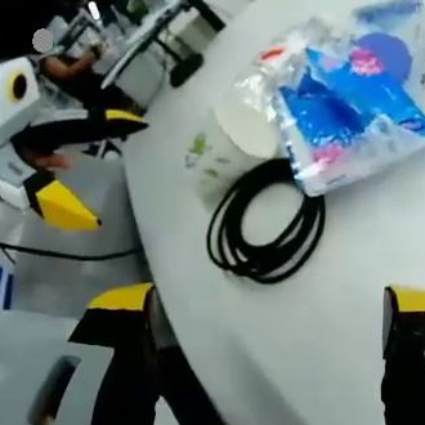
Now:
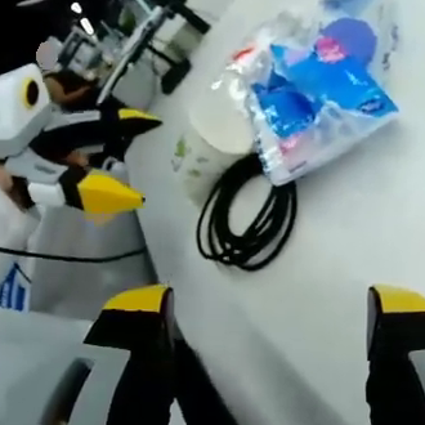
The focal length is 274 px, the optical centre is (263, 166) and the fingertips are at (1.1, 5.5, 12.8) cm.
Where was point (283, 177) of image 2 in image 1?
[319, 188]
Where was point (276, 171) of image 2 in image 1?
[310, 181]
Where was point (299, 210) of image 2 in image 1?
[327, 225]
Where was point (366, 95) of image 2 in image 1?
[406, 114]
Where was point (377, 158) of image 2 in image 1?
[412, 179]
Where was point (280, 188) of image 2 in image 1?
[311, 199]
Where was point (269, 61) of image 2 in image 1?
[303, 64]
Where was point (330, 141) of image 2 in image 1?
[374, 155]
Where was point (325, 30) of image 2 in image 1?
[357, 42]
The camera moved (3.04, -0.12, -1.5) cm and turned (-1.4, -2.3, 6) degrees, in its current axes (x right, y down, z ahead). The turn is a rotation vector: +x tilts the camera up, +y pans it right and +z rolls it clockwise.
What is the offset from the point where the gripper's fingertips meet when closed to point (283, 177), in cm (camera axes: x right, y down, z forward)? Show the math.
Same point in image 1: (319, 188)
Lens distortion: small
Corrected for the turn = (319, 188) rotated by (1.4, 2.3, -6) degrees = (332, 175)
Parallax in x = 332 - 283 = 49 px
Pixels from centre = 332 - 263 = 69 px
Depth = (focal length * move right - pixels from centre * move ahead) / parallax = (274 * 3.04 - 69 * (-1.5)) / 49 = (832.96 - (-103.5)) / 49 = 936.46 / 49 = 19.1 cm
Right of the camera = (x - centre x) * depth / focal length = (283 - 263) * 19.1 / 274 = 1.4 cm
Down from the camera = (y - centre y) * depth / focal length = (177 - 166) * 19.1 / 274 = 0.8 cm
Offset = (right, down, depth) - fingertips = (1.4, 0.8, 19.1) - (1.1, 5.5, 12.8) = (0.3, -4.7, 6.3) cm
Between the fingers? no
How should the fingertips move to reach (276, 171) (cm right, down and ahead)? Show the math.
Same point in image 1: (310, 181)
Lens distortion: small
Corrected for the turn = (310, 181) rotated by (1.4, 2.3, -6) degrees = (322, 169)
Parallax in x = 322 - 276 = 46 px
Pixels from centre = 322 - 263 = 59 px
Depth = (focal length * move right - pixels from centre * move ahead) / parallax = (274 * 3.04 - 59 * (-1.5)) / 46 = (832.96 - (-88.5)) / 46 = 921.46 / 46 = 20.0 cm
Right of the camera = (x - centre x) * depth / focal length = (276 - 263) * 20.0 / 274 = 0.9 cm
Down from the camera = (y - centre y) * depth / focal length = (171 - 166) * 20.0 / 274 = 0.4 cm
Offset = (right, down, depth) - fingertips = (0.9, 0.4, 20.0) - (1.1, 5.5, 12.8) = (-0.2, -5.1, 7.2) cm
Between the fingers? no
